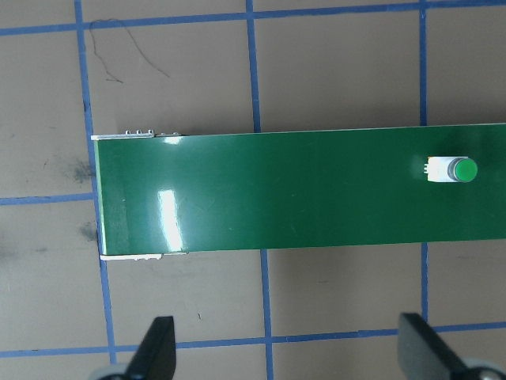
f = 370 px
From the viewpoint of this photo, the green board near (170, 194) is 18.4 inches away.
